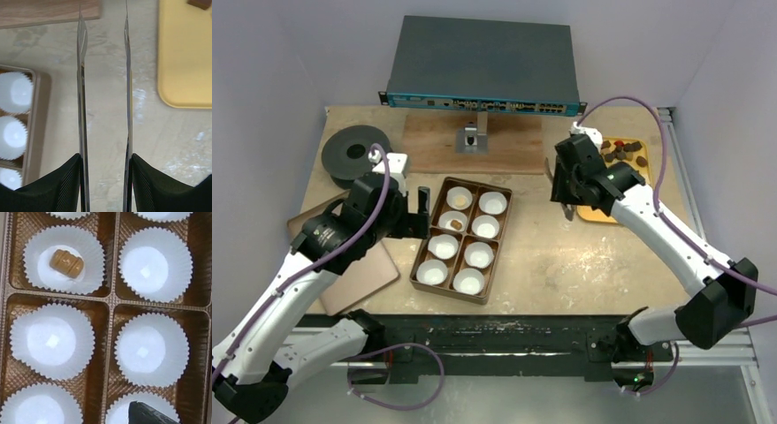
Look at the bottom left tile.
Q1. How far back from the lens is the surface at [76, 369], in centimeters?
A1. About 35.2 cm

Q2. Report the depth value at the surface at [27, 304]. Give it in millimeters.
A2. About 350 mm

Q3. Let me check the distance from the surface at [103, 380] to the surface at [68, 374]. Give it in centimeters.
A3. About 3.3 cm

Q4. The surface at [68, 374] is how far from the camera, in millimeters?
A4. About 349 mm

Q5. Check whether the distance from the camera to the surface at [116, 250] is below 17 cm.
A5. Nope

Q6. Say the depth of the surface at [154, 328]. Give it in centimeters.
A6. About 38.2 cm

